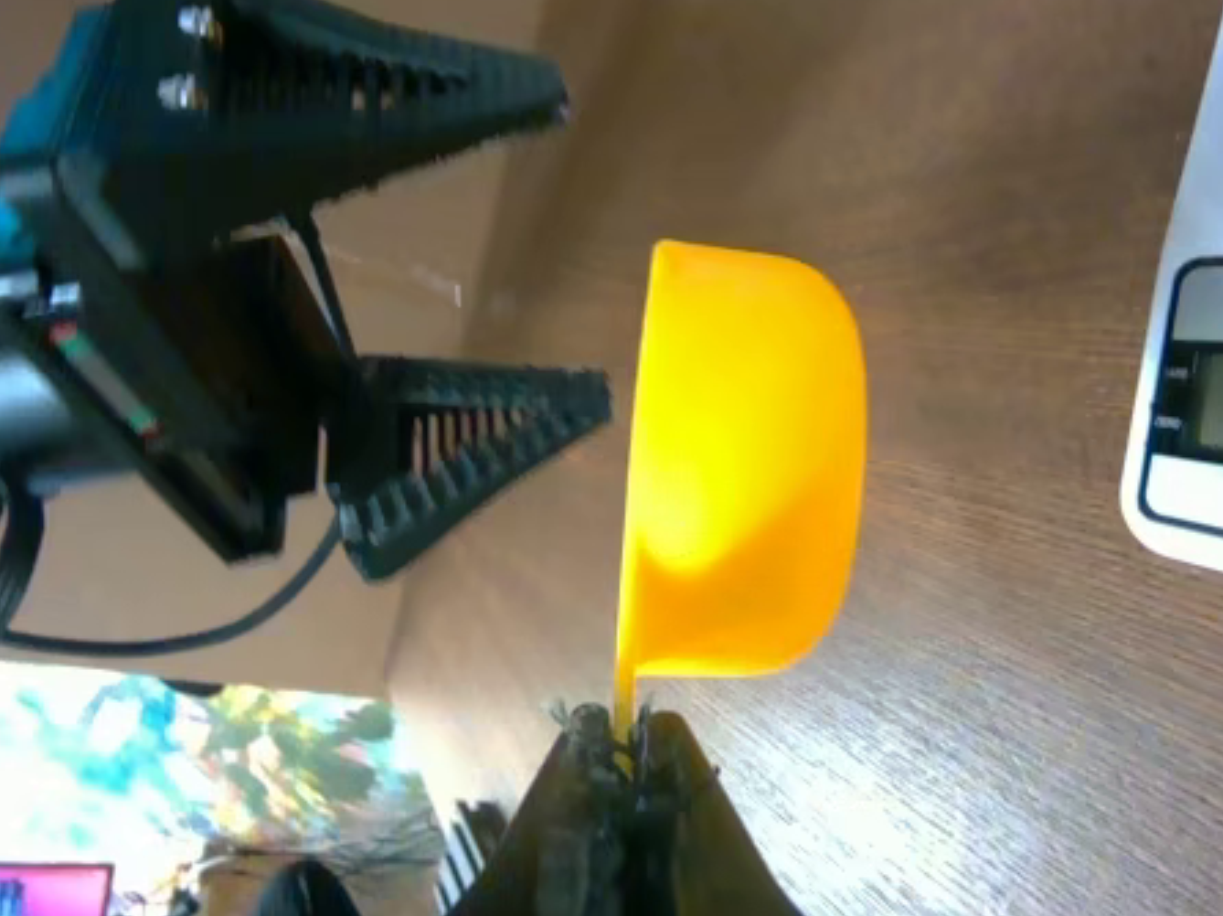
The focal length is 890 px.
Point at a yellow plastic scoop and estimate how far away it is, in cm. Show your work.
Position in the image: (747, 451)
Opposite edges: (728, 677), (764, 256)
Apparent span = √((764 − 728)² + (677 − 256)²) = 423 px
True span ≈ 5.4 cm
Distance from the camera = focal length × true span / apparent span = 890 × 5.4 / 423 = 11.4 cm
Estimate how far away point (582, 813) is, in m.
0.069
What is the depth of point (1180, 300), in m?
0.189
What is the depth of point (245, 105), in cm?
16.1
